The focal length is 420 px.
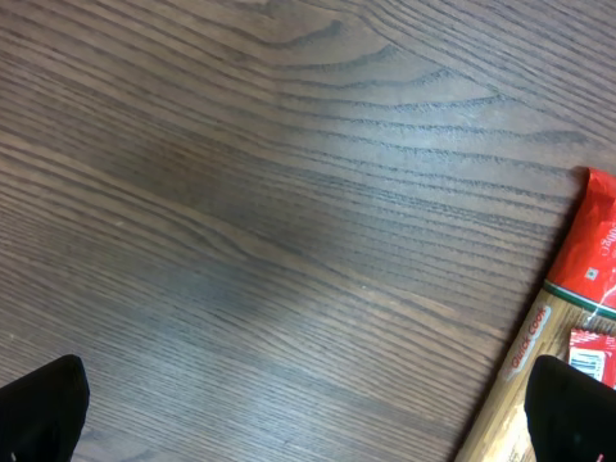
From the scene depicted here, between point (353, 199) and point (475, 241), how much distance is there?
0.075 meters

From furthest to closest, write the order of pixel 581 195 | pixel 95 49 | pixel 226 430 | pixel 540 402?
pixel 226 430 > pixel 581 195 > pixel 95 49 > pixel 540 402

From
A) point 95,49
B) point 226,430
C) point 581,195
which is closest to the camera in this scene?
point 95,49

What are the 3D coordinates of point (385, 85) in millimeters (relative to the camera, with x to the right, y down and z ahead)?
(41, -78, 222)

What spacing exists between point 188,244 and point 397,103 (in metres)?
0.141

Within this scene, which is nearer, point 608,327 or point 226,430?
point 608,327

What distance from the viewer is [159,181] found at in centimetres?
23.1

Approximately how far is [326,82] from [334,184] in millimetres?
54

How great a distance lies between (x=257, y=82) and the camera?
0.221m

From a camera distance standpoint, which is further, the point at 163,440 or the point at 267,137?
the point at 163,440

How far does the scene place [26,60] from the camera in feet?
0.710

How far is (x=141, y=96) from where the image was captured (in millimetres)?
222

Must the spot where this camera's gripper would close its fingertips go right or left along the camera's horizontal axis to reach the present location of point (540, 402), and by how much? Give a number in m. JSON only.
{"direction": "right", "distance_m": 0.049}

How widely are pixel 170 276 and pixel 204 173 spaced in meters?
0.064

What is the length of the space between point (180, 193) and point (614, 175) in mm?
244

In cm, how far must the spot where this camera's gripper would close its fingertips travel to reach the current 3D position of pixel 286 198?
15.0

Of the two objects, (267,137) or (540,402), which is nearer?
(540,402)

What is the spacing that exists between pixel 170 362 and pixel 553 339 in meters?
0.221

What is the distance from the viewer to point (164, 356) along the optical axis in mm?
254

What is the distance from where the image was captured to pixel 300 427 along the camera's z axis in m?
0.267

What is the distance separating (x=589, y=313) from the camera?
0.218 m

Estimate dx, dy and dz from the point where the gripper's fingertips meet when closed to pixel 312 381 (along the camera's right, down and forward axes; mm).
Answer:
(5, 60, 165)

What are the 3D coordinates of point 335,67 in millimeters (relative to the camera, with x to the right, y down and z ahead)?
(14, -86, 220)

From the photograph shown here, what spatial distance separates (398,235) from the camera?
24.1 cm

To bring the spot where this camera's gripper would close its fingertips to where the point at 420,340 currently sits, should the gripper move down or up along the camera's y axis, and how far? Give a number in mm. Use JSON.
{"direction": "down", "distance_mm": 33}

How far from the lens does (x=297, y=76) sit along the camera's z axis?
0.221m

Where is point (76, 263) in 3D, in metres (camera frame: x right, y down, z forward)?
(-0.136, 0.019, 0.241)
